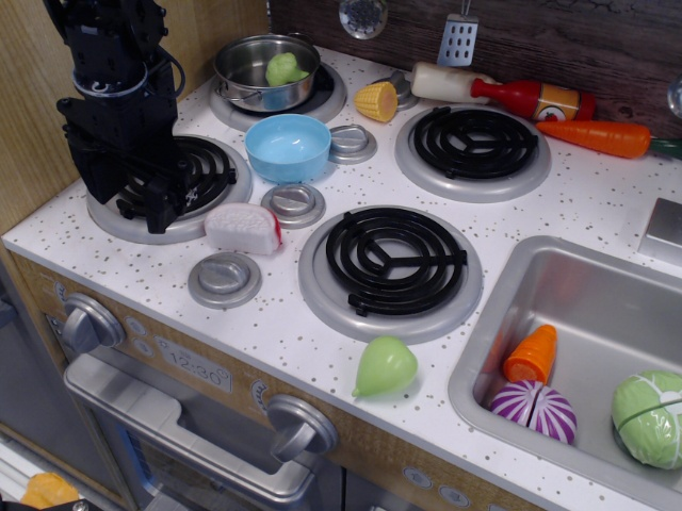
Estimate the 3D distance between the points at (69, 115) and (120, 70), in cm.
7.6
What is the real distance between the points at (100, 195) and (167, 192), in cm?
7.3
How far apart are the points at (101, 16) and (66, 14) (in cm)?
2.2
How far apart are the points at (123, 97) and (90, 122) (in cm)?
5.8
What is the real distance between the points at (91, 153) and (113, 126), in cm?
4.8
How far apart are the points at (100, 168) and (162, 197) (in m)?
0.064
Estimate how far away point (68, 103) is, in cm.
40.3
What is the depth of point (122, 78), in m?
0.344
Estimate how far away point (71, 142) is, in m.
0.404
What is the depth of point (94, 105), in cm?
36.6
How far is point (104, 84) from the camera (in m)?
0.348
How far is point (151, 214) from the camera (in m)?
0.407
